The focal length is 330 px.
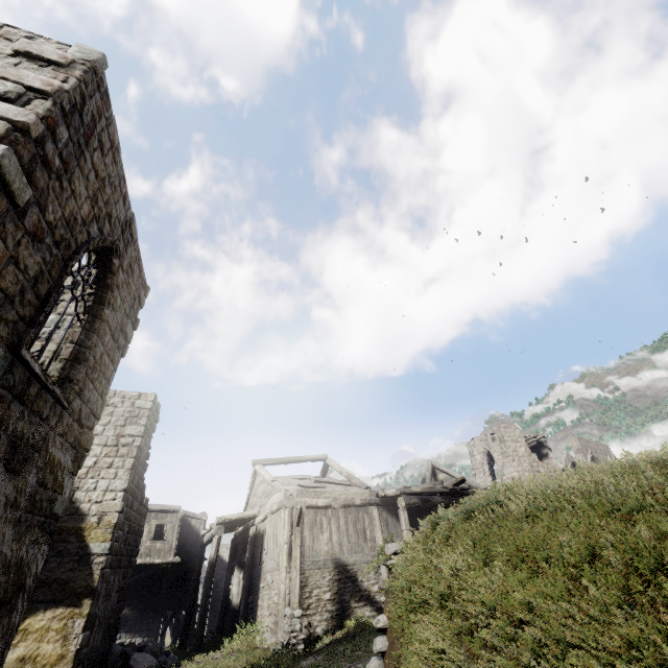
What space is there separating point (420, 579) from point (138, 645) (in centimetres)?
1766

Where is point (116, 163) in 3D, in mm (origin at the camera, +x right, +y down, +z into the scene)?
(-4327, -3393, 6641)

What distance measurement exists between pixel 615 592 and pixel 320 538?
15783mm

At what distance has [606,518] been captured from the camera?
108 inches

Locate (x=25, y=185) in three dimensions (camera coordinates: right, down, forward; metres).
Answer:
(-3.79, -1.83, 4.11)

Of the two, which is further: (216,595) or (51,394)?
(216,595)

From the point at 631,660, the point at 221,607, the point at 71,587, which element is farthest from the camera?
the point at 221,607

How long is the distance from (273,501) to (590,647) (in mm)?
17217

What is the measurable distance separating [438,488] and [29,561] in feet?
53.3

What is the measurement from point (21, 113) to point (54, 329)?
10.8 feet

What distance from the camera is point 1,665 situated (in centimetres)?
547

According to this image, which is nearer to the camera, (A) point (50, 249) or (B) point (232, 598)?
(A) point (50, 249)

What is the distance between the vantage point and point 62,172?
16.1ft

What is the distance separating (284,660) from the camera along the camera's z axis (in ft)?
33.4

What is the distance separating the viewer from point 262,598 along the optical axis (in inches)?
605

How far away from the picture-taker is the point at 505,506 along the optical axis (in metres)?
3.85

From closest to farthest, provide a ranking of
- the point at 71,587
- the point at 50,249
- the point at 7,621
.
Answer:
1. the point at 50,249
2. the point at 7,621
3. the point at 71,587

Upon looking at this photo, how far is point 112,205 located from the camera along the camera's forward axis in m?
6.76

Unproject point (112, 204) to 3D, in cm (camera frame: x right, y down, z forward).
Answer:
(-449, -263, 675)

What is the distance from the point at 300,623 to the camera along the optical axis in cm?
1203

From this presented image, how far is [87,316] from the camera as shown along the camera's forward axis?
6.84 metres

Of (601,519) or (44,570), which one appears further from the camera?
(44,570)

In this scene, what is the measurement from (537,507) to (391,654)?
292cm
